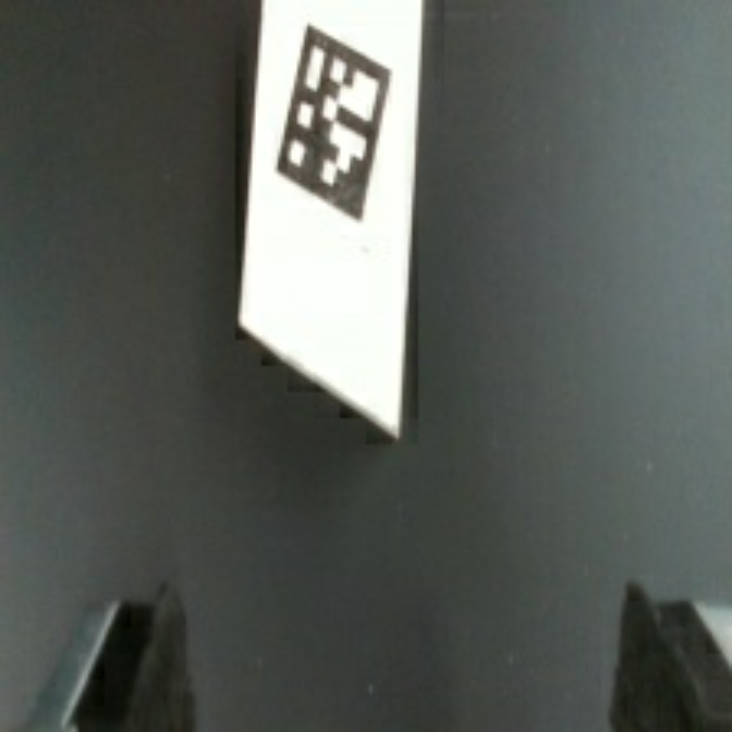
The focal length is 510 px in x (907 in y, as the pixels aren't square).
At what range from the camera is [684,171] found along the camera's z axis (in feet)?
0.458

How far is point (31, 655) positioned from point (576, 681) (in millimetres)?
149

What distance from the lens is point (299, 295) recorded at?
0.110m

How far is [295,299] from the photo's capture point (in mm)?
110

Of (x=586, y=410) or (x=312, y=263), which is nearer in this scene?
(x=312, y=263)

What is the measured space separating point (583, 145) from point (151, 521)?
13.4 cm

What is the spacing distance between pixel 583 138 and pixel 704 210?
33 millimetres

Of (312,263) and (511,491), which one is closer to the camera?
(312,263)

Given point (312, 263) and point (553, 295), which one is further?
point (553, 295)

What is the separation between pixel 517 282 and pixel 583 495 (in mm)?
36

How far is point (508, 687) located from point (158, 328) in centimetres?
11.2

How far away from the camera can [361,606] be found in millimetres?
139

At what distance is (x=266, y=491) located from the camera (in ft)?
0.471

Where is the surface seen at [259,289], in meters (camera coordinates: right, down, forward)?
(-0.024, -0.009, 0.111)

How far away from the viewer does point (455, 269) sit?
14.3 cm

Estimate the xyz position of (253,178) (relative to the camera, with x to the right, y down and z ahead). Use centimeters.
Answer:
(-2.6, -2.2, 11.2)

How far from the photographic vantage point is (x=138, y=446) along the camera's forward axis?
0.148 m

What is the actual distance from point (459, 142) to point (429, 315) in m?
0.029

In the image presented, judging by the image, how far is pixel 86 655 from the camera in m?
0.070

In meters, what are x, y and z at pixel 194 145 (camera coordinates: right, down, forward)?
(-0.052, -0.036, 0.152)

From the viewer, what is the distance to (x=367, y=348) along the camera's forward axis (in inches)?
4.26
